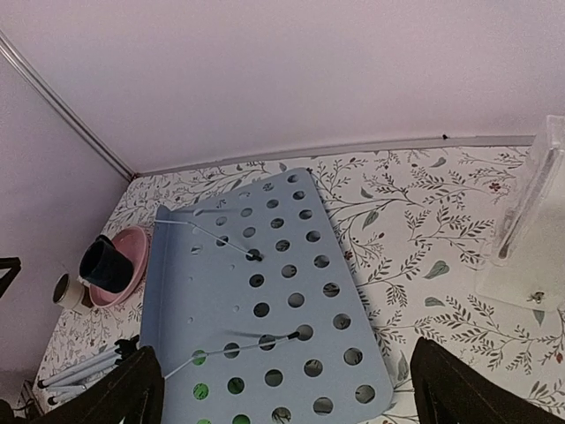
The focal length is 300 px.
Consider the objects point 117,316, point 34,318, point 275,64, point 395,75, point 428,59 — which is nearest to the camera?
point 428,59

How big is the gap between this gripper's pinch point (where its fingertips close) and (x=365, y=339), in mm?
233

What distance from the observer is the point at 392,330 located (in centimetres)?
29.7

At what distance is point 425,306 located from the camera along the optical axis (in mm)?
295

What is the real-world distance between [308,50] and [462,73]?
221 millimetres

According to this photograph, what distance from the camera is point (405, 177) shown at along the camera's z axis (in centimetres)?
40.7

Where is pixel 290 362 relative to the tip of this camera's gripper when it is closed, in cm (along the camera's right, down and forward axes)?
(0.5, 10.8, 19.7)

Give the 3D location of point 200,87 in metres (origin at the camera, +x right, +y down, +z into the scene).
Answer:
(-0.154, -0.227, 0.515)

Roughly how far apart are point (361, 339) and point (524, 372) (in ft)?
0.60

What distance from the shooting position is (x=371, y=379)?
0.26 metres

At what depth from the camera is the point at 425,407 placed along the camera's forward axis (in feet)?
0.27

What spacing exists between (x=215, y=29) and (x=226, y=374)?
47.5 cm

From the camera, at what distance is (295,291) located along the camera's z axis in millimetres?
350

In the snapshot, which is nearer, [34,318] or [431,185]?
[431,185]

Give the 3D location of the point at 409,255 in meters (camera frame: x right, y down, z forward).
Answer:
(0.151, 0.055, 0.339)

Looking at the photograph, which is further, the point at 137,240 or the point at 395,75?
the point at 137,240

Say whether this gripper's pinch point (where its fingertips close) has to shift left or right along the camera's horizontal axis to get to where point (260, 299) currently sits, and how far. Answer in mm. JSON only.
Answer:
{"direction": "left", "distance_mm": 29}

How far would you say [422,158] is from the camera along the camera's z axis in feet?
1.35

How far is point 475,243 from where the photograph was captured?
0.30 metres

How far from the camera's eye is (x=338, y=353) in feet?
0.94

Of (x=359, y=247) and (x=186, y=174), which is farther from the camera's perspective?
(x=186, y=174)

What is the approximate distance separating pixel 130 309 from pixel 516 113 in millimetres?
744

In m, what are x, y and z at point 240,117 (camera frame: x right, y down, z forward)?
(-0.082, -0.177, 0.551)

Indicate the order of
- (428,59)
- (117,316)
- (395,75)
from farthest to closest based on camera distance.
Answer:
1. (117,316)
2. (395,75)
3. (428,59)

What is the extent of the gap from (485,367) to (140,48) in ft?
2.28

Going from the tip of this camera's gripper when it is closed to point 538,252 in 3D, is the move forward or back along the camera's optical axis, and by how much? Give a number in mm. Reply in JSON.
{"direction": "forward", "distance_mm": 87}

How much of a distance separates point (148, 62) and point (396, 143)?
47.5 cm
